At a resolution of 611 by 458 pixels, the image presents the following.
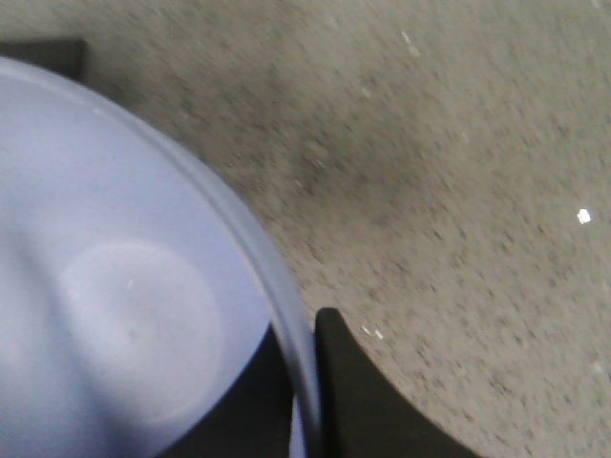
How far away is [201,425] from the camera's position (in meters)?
0.07

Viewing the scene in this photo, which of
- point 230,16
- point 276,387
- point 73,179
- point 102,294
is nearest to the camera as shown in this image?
point 276,387

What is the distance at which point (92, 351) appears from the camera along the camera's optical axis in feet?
0.52

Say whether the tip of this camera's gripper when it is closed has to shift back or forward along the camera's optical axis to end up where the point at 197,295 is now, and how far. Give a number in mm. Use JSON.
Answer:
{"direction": "forward", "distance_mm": 33}

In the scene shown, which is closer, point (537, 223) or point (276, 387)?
point (276, 387)

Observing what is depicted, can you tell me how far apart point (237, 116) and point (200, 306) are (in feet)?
0.53

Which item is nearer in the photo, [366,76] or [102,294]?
[102,294]

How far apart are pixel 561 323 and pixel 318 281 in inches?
4.89

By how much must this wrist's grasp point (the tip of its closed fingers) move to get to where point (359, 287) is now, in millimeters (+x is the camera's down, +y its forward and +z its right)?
(5, 133, 26)

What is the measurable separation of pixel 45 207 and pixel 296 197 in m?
0.14

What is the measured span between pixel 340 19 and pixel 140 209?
0.671 ft

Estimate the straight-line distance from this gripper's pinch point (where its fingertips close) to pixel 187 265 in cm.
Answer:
5.3

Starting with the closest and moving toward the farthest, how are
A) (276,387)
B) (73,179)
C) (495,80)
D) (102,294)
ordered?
(276,387) < (73,179) < (102,294) < (495,80)

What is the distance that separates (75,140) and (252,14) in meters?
0.21

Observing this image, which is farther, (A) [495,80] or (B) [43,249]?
(A) [495,80]

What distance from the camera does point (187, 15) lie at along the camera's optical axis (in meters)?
0.31

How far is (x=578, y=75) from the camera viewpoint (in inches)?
10.25

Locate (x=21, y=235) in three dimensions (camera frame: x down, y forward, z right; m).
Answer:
(0.005, 0.149, -0.091)

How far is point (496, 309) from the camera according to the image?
0.24 meters

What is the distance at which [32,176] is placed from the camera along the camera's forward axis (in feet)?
0.44

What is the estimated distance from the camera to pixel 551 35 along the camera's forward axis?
26.7 cm

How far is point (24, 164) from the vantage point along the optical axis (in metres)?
0.13

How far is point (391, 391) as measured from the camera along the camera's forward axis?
0.08 meters

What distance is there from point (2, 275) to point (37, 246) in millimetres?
16

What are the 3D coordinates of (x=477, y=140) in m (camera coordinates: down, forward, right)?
(-0.043, 0.260, 0.093)

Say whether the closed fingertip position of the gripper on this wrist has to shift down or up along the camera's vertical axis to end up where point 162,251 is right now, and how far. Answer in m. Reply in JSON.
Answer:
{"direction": "up", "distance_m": 0.022}

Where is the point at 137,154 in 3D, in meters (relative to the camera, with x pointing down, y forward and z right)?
(-0.017, 0.121, -0.044)
